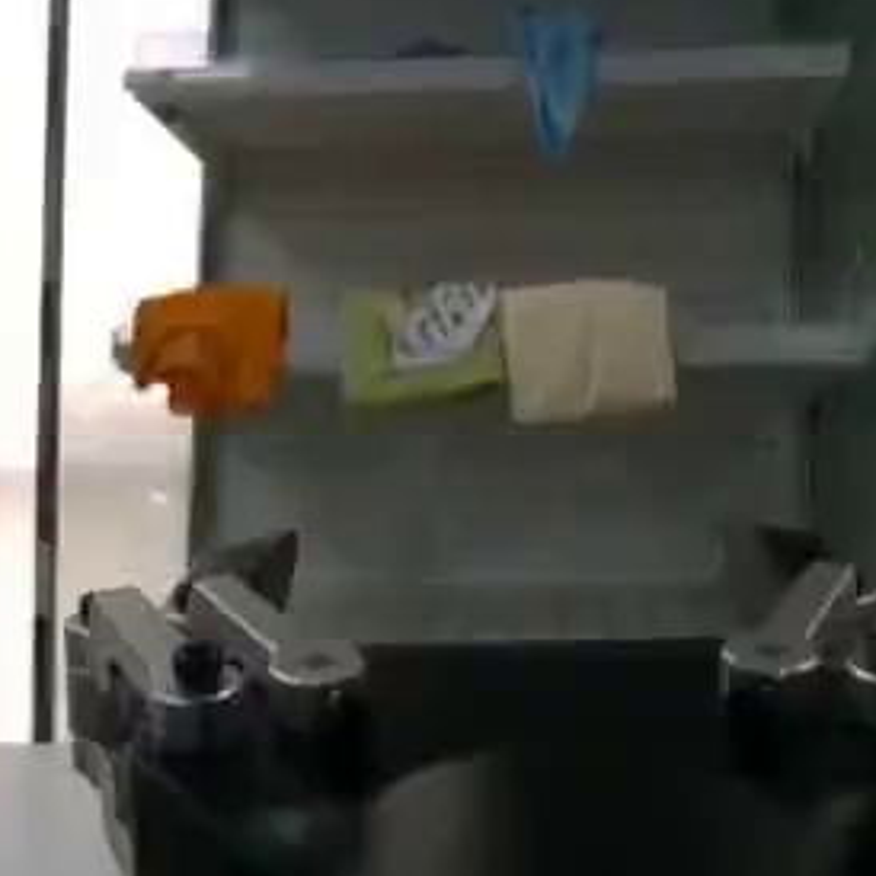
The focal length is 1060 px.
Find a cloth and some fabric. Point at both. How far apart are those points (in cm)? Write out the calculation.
Cloth: at (583, 330), depth: about 121.4 cm
Fabric: at (420, 353), depth: about 122.0 cm
Difference across the image: about 18.8 cm
Depth difference = 122.0 - 121.4 = 0.6 cm
Straight-line distance = sqrt(difference across the image^2 + depth difference^2) = sqrt(18.8^2 + 0.6^2) = 18.8 cm
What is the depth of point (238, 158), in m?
1.58
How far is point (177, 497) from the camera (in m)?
1.60
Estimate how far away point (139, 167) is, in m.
1.41
